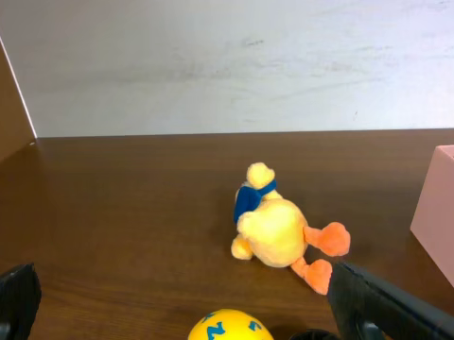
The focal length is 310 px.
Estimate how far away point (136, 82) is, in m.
0.626
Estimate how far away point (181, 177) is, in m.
0.504
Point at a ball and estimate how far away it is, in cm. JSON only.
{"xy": [228, 325], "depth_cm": 19.9}
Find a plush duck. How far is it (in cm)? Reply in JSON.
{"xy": [274, 237], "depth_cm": 28.9}
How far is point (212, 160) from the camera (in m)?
0.540
